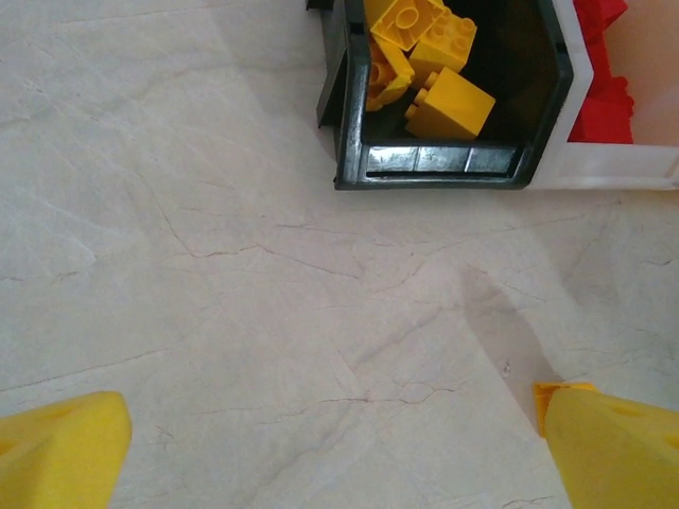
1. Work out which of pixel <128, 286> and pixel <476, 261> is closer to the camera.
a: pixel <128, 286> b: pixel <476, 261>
a
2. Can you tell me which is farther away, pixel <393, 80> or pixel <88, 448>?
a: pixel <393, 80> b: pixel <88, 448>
a
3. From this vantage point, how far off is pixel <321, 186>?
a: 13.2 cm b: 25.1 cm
b
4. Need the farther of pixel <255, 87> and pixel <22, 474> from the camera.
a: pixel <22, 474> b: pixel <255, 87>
b
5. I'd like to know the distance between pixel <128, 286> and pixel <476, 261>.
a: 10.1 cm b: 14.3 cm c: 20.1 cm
c
